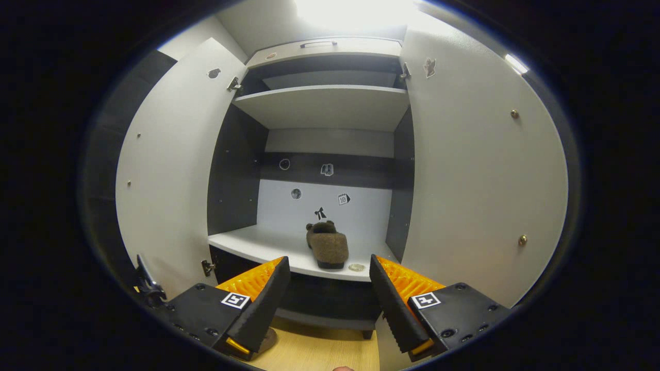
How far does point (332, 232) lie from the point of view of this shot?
368 mm.

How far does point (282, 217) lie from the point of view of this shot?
586 mm.

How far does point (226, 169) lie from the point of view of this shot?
403 mm.

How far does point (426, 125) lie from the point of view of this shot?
213 mm.

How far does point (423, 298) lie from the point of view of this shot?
60 mm.

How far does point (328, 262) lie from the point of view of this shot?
301 mm.

